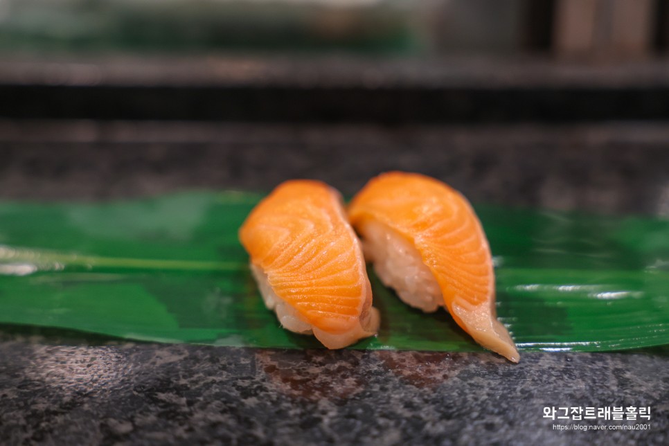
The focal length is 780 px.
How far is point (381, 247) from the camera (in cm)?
21.9
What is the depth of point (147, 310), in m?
0.204
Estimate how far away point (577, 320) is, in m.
0.200
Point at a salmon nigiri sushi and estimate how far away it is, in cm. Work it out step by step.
Location: (431, 252)
Edges: (372, 180), (519, 359)
Apparent span = sqrt((519 - 372)^2 + (359 - 180)^2) = 232 px
Real span ≈ 6.2 cm
Distance = focal length * real span / apparent span = 780 * 6.2 / 232 = 20.8 cm
